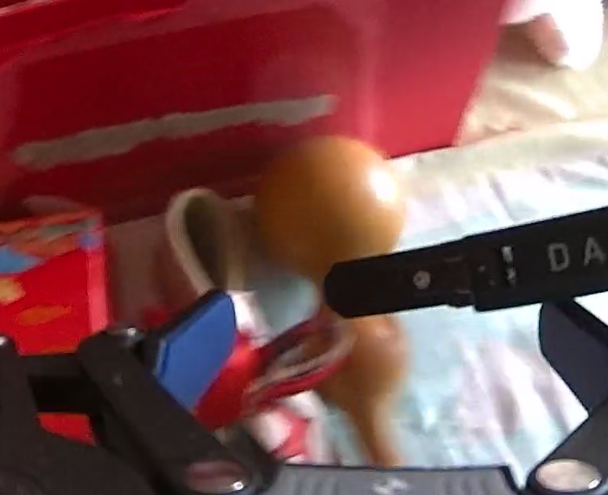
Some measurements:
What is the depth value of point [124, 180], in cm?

23.2

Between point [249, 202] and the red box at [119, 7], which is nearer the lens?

red box at [119, 7]

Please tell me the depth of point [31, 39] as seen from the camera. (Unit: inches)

6.1

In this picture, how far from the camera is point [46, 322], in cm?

19.7

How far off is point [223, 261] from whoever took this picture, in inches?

8.8

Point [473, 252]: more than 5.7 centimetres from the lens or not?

yep

